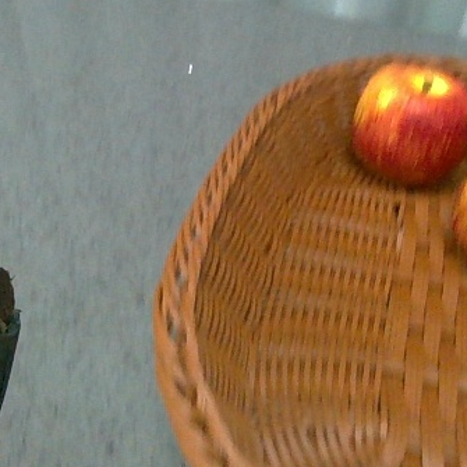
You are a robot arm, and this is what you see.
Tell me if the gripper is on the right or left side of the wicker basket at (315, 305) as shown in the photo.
Left
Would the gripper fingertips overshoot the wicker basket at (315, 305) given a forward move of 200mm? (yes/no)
Yes
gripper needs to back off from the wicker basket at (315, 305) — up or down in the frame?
Up
